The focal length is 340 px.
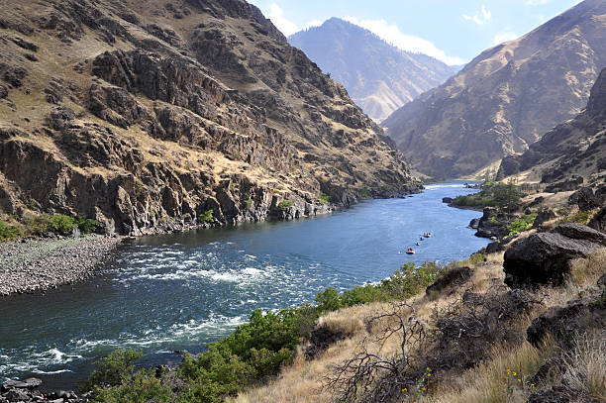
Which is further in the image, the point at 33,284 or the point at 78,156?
the point at 78,156

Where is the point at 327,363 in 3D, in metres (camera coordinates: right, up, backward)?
(0.98, -6.53, -13.74)

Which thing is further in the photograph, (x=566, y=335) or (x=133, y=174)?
(x=133, y=174)

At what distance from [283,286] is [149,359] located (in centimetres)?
1987

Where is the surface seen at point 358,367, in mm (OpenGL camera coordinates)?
(1346, -4003, -8227)

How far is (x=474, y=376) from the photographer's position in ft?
24.0

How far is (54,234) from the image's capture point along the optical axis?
57.3 metres

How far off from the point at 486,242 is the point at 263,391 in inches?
2740

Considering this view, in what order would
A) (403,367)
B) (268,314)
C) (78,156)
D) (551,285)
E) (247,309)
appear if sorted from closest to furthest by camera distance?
(403,367)
(551,285)
(268,314)
(247,309)
(78,156)

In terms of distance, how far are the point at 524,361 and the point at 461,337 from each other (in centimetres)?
249

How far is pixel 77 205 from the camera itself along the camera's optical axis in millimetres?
65562

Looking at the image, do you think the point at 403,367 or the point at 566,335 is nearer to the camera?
the point at 566,335

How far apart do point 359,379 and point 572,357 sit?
4.51m

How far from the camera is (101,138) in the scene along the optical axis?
7625cm

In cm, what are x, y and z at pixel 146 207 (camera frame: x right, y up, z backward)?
(-3411, -129, -7431)

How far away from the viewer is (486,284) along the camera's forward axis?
54.0 ft

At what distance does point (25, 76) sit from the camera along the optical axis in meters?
79.3

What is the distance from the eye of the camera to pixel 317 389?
10805 mm

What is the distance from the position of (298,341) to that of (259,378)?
3.30 metres

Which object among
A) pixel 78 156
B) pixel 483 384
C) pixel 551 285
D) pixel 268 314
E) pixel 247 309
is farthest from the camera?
pixel 78 156

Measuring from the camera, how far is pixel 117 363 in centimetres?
2114

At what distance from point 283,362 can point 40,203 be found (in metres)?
64.8

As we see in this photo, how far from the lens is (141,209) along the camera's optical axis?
73.2 m
